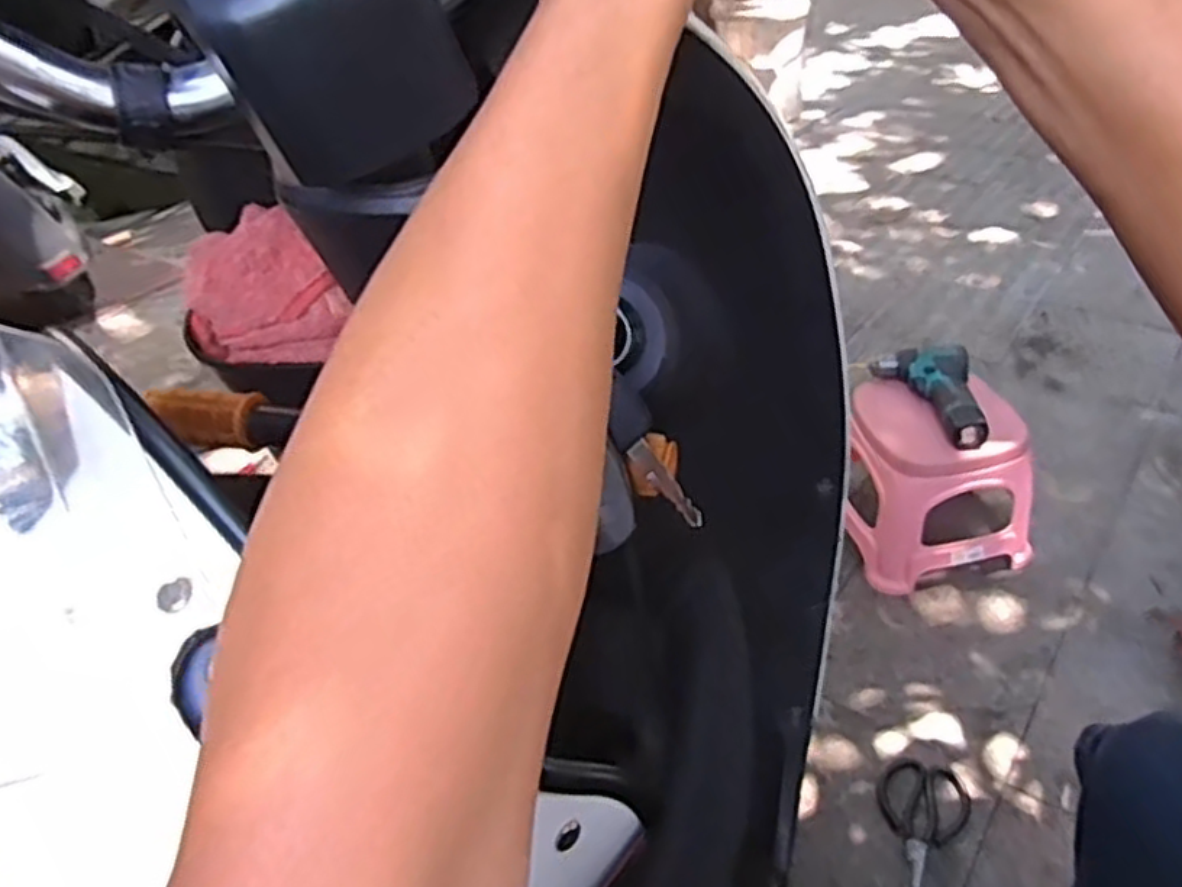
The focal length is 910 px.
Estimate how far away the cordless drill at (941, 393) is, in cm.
128.5
